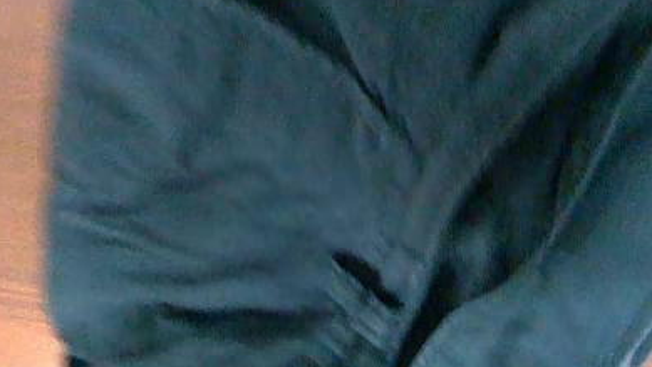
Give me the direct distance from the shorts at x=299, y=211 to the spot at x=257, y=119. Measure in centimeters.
4.6 cm
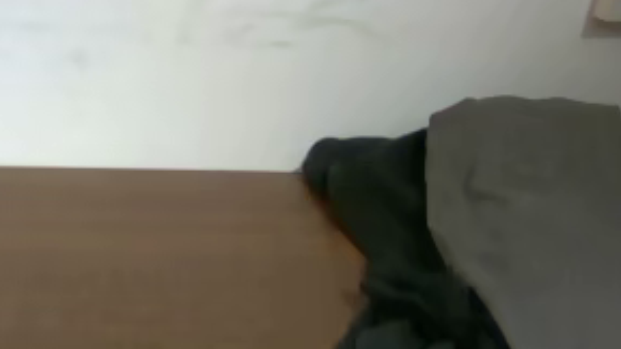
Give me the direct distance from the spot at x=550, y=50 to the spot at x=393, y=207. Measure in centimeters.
21.3 cm
